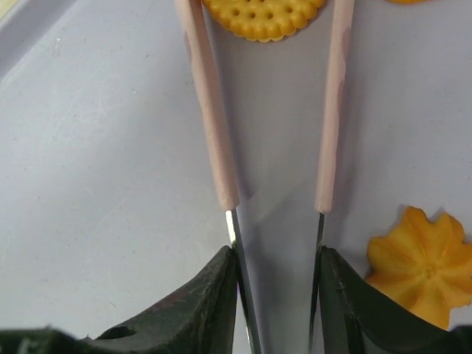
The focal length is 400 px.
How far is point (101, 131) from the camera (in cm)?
15.6
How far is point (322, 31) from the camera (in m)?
0.145
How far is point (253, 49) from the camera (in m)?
0.148
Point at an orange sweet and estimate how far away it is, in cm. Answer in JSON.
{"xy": [421, 257], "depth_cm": 14.0}
